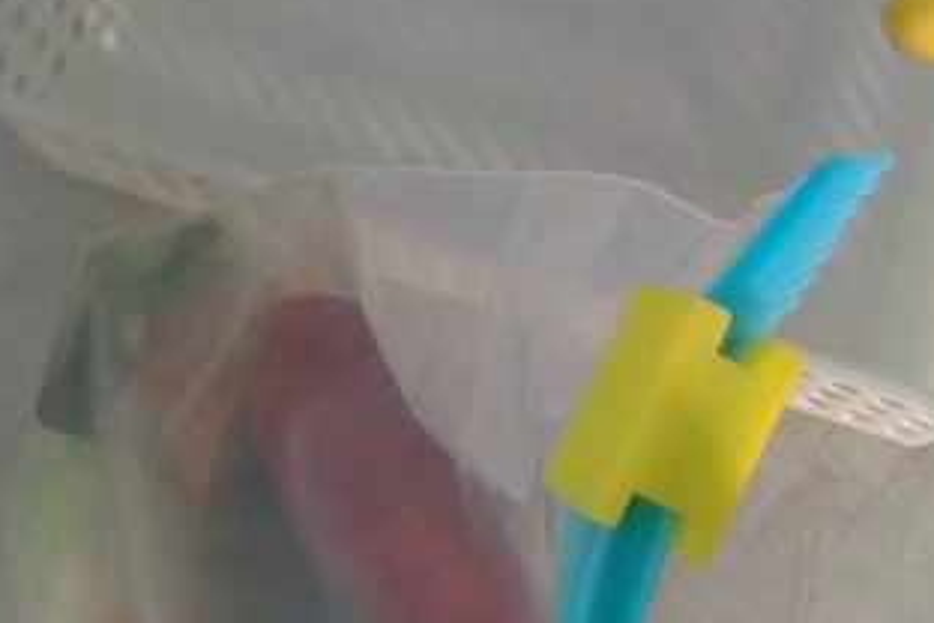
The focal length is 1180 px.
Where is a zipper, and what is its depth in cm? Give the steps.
Position in the image: (609, 615)
Edge pixels: (564, 439), (731, 512)
Size in the image = sqrt((731 - 564)^2 + (512 - 439)^2) = 182 px
Physical size ≈ 1.1 cm
Distance from the camera = focal length * physical size / size in the image = 1180 * 1.1 / 182 = 7.1 cm
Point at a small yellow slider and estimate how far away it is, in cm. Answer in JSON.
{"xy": [669, 420], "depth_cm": 6.7}
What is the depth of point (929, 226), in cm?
41.5
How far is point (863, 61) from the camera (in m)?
0.429
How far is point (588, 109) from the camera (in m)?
0.415
